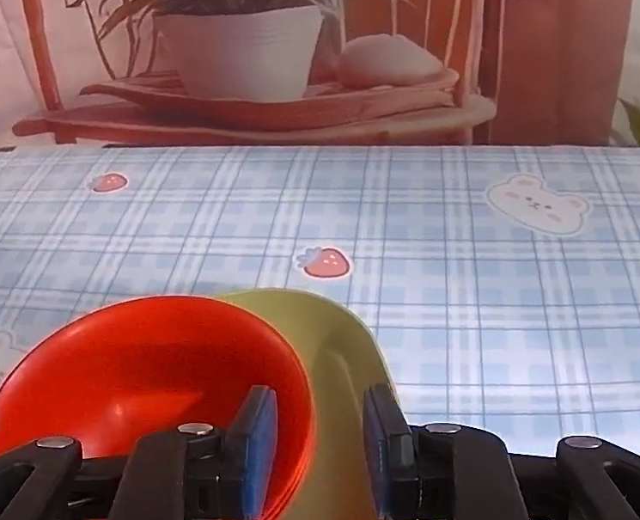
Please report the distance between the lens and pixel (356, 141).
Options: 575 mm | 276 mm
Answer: 575 mm
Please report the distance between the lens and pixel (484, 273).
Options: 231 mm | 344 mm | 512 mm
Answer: 344 mm
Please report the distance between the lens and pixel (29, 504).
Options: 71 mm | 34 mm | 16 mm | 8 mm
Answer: 71 mm
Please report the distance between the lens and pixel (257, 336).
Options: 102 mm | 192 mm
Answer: 192 mm
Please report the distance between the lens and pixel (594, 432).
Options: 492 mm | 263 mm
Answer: 263 mm
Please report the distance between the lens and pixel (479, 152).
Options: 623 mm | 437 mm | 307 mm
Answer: 437 mm
